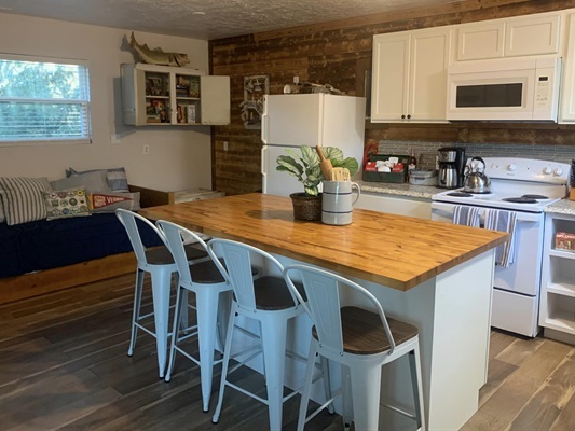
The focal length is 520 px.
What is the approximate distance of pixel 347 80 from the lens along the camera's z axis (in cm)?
487

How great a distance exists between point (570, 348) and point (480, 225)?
93cm

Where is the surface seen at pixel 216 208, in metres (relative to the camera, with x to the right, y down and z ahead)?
(-0.40, -0.04, 2.94)

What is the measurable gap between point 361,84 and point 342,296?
2.94 metres

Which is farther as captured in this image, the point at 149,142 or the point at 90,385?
the point at 149,142

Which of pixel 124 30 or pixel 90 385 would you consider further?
pixel 124 30

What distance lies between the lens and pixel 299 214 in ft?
8.52

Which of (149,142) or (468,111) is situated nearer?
(468,111)

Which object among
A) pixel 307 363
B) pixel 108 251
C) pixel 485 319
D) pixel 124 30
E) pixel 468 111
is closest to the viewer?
pixel 307 363

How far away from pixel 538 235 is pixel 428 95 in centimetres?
142

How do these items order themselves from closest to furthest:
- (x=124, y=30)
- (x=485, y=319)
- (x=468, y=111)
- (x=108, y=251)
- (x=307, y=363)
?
(x=307, y=363)
(x=485, y=319)
(x=468, y=111)
(x=108, y=251)
(x=124, y=30)

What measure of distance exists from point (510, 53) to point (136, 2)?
2801 mm

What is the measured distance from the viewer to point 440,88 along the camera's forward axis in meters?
3.99

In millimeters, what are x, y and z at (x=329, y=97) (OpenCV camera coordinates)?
(353, -992, 4366)

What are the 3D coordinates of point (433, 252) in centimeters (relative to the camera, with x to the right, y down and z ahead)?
(56, 14, 201)

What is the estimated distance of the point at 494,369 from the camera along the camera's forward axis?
9.78 feet

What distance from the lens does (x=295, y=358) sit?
2.44 meters

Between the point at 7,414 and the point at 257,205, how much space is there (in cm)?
166

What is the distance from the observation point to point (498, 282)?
3458mm

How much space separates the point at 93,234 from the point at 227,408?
7.95 ft

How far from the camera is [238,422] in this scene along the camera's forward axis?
7.95 feet

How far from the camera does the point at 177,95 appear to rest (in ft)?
18.3

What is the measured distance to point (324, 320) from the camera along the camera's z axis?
6.02 feet
